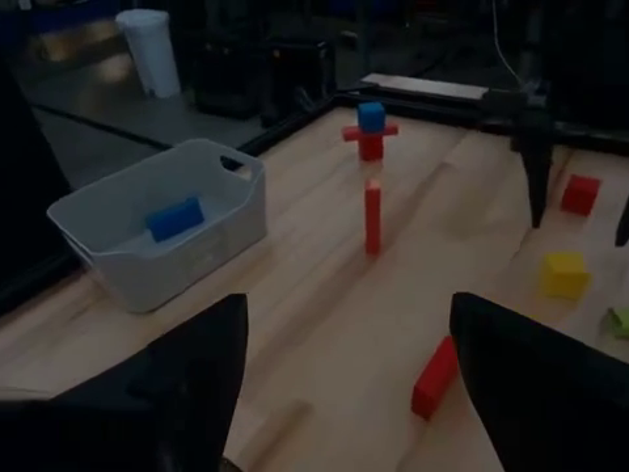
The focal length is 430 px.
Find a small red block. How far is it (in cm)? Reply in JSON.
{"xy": [582, 185], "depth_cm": 46.0}
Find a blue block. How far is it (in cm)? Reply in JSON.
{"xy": [177, 218], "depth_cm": 49.3}
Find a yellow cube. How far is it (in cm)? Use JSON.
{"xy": [565, 277], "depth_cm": 36.3}
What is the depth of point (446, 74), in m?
3.236
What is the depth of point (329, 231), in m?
0.485
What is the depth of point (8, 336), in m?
0.399
